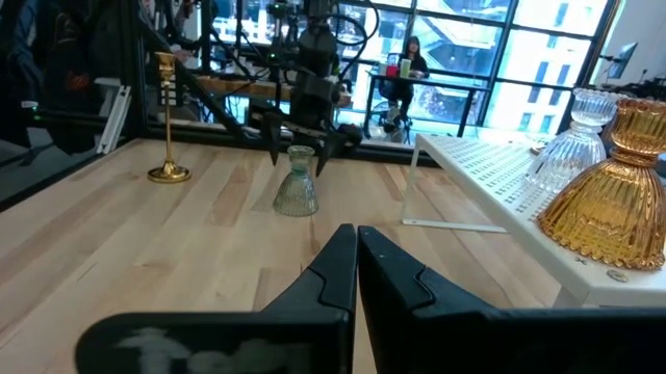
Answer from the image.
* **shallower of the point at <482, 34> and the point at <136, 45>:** the point at <136, 45>
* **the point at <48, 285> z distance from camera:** 12.2in
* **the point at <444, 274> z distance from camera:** 15.9in
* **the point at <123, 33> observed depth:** 25.2in
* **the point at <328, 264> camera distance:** 3.0in
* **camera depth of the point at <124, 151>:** 25.3in
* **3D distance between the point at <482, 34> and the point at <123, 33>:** 151.8in
